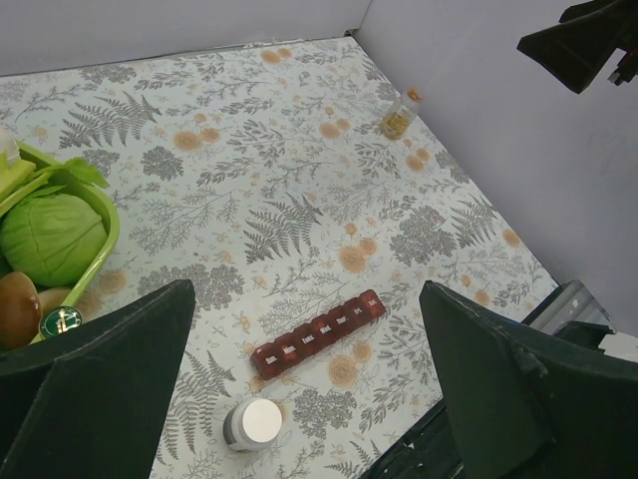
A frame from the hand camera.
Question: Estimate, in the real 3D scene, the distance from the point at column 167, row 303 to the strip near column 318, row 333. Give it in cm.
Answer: Approximately 39 cm.

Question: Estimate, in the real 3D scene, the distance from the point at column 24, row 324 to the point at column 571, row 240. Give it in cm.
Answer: Approximately 86 cm.

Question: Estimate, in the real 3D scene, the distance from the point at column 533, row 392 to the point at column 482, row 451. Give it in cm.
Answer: Approximately 3 cm.

